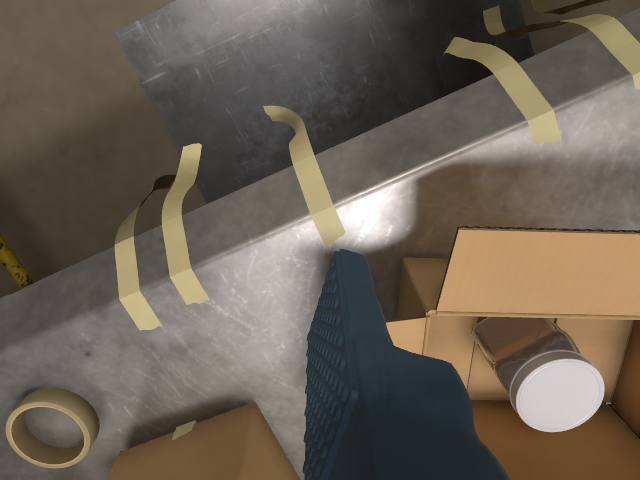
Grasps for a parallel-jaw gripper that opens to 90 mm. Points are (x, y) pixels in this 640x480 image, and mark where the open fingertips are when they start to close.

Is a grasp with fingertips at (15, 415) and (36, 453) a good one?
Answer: No

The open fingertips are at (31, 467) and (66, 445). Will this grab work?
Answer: No

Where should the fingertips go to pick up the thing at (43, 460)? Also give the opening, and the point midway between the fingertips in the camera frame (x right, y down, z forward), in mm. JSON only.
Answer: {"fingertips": [[11, 398], [36, 412]], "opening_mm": 30, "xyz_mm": [-323, 181, 508]}

